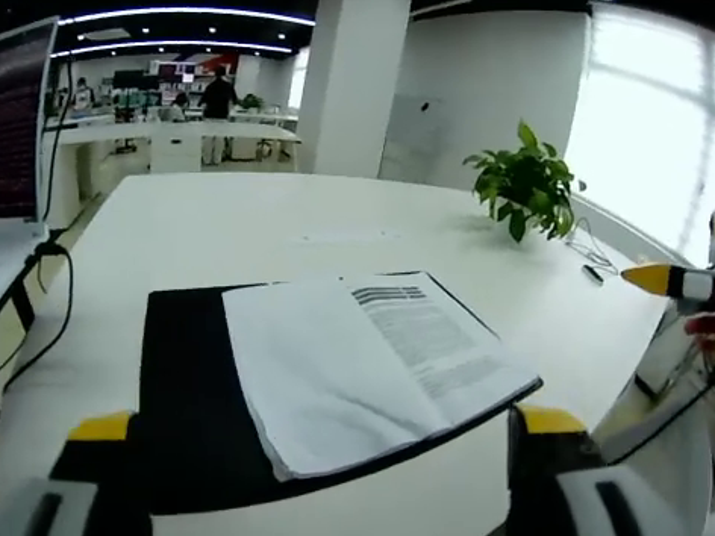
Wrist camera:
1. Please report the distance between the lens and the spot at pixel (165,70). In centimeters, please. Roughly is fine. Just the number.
349
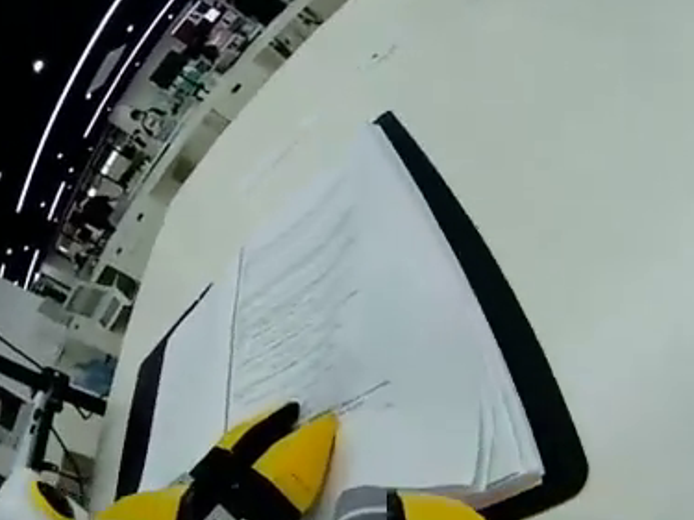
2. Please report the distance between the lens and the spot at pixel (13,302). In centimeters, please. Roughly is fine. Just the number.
343
